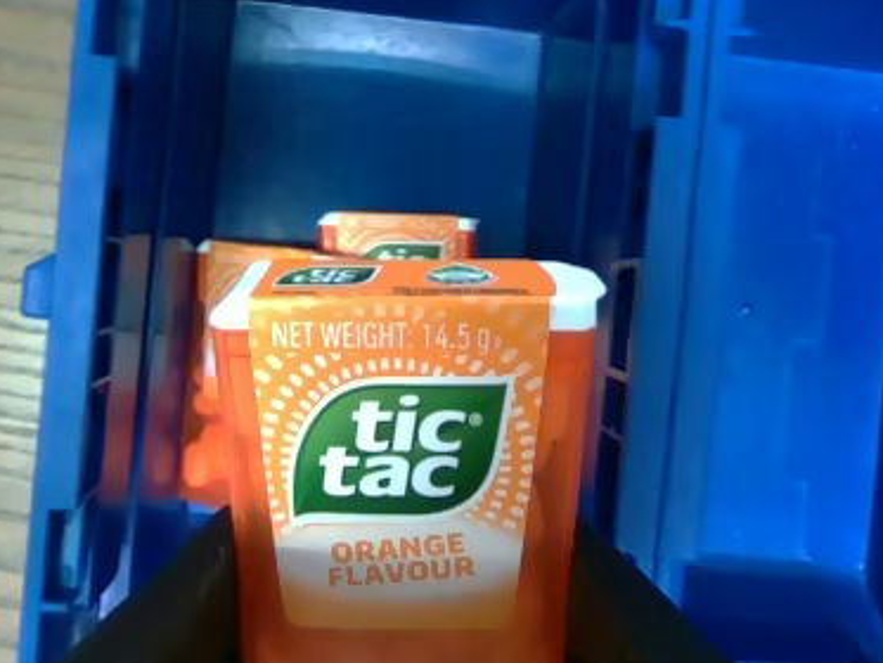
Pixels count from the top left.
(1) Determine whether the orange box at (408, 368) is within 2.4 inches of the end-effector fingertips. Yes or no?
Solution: yes
